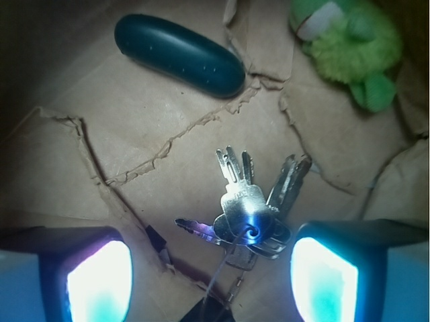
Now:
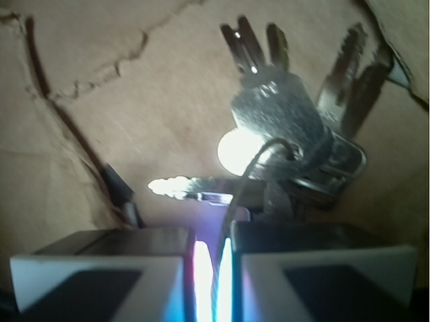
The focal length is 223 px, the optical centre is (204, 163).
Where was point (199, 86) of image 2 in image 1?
[204, 175]
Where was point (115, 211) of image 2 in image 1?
[159, 256]
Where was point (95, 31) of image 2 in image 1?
[136, 138]
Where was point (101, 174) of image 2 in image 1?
[146, 231]
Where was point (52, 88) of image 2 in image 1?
[107, 175]
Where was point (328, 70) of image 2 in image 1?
[276, 165]
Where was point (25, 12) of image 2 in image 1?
[77, 116]
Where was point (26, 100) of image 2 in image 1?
[88, 183]
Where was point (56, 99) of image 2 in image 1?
[111, 183]
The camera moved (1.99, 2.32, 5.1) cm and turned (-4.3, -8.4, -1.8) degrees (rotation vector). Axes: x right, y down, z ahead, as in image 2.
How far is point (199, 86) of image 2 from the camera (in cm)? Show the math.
In image 1: (204, 175)
Lens distortion: small
With the camera's turn undone = (204, 175) rotated by (4.3, 8.4, 1.8) degrees = (237, 159)
Parallax in y = 159 - 86 = 73 px
Pixels from centre = 159 - 163 = -4 px
Depth = (focal length × move down - pixels from centre × move ahead) / parallax = (223 × 2.32 - (-4) × 5.1) / 73 = (517.36 - (-20.4)) / 73 = 537.76 / 73 = 7.4 cm
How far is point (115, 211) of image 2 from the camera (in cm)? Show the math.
In image 1: (159, 256)
Lens distortion: small
With the camera's turn undone = (159, 256) rotated by (4.3, 8.4, 1.8) degrees = (191, 234)
Parallax in x = 191 - 115 = 76 px
Pixels from centre = 191 - 204 = -13 px
Depth = (focal length × move right - pixels from centre × move ahead) / parallax = (223 × 1.99 - (-13) × 5.1) / 76 = (443.77 - (-66.3)) / 76 = 510.07 / 76 = 6.7 cm
